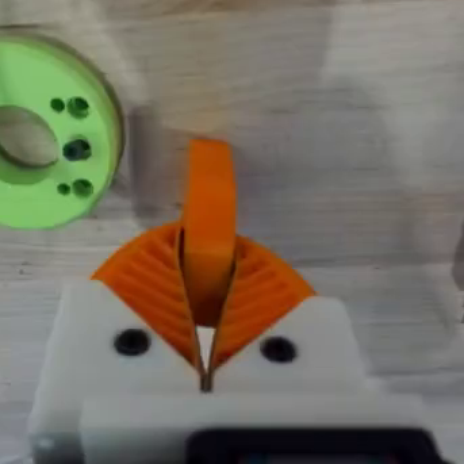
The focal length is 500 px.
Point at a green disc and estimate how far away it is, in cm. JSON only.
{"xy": [19, 72], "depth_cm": 20.5}
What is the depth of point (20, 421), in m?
0.34
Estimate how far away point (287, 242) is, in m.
0.27
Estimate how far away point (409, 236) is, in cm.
26.7
